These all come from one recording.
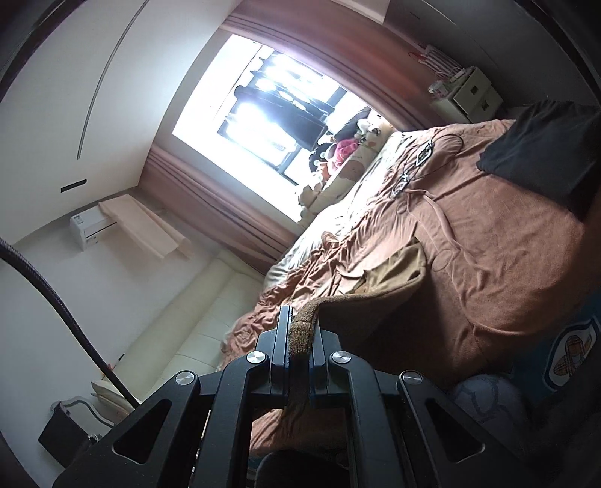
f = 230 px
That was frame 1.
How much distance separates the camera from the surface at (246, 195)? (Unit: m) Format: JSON {"answer_m": 2.1}
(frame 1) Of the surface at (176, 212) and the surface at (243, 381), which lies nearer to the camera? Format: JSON {"answer": "surface at (243, 381)"}
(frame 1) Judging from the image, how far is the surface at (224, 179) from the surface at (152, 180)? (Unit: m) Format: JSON {"answer_m": 0.8}
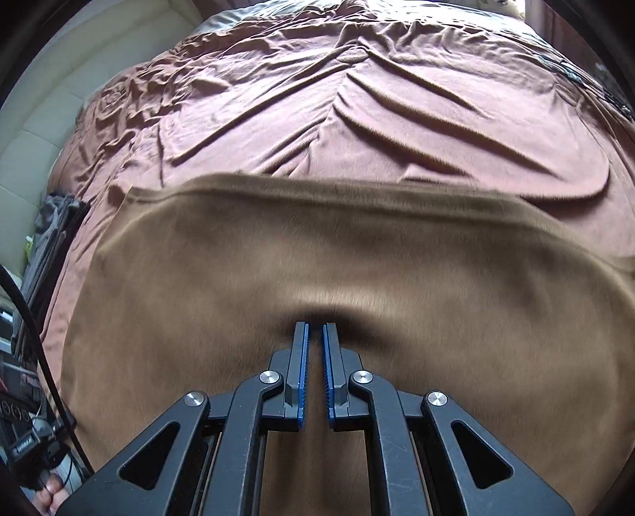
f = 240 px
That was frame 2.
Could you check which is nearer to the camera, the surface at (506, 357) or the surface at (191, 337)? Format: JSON {"answer": "surface at (506, 357)"}
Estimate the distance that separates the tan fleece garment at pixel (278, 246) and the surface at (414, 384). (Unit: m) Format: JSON {"answer_m": 0.1}
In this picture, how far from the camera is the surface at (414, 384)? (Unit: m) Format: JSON {"answer_m": 0.1}
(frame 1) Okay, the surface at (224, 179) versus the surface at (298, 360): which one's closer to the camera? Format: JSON {"answer": "surface at (298, 360)"}
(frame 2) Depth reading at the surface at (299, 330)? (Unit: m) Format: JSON {"answer_m": 0.1}
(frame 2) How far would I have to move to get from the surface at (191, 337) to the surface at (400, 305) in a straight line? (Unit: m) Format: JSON {"answer_m": 0.1}
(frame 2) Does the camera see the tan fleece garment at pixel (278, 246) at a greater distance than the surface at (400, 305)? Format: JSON {"answer": true}
